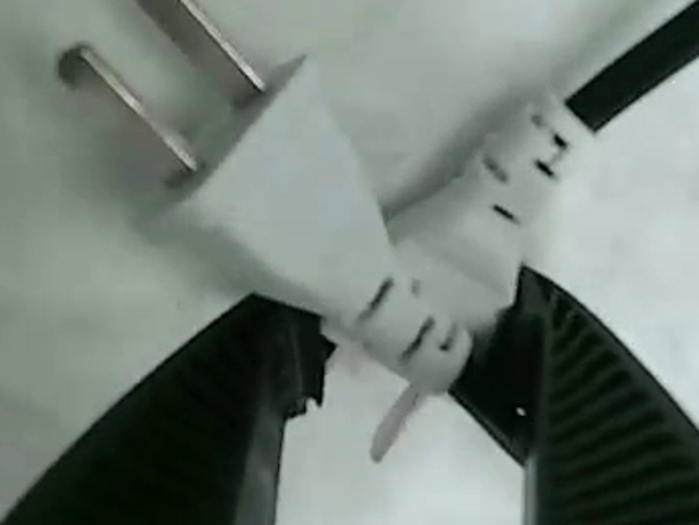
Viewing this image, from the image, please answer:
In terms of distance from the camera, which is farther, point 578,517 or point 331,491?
point 331,491

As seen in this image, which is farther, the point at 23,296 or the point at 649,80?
the point at 23,296

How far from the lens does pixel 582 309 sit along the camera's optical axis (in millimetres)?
116

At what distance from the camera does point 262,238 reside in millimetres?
105

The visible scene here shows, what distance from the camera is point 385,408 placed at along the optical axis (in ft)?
0.463

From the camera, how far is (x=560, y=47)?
0.106 m

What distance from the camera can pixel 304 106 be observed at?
0.106 m

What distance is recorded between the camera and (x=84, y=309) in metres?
0.136

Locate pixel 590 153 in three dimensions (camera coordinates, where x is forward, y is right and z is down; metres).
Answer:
(0.114, 0.030, -0.014)

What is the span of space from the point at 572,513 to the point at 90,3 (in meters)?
0.078

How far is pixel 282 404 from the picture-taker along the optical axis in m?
0.114

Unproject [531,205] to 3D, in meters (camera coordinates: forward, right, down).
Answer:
(0.114, 0.023, -0.007)

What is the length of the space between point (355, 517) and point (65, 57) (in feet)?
0.285

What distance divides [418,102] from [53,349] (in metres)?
0.067

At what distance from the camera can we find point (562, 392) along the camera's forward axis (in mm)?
105

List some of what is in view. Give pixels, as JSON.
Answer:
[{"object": "white two-prong plug", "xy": [276, 191]}]

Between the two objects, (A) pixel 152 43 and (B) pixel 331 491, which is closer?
(A) pixel 152 43

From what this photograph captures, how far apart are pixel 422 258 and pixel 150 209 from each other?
0.123 ft
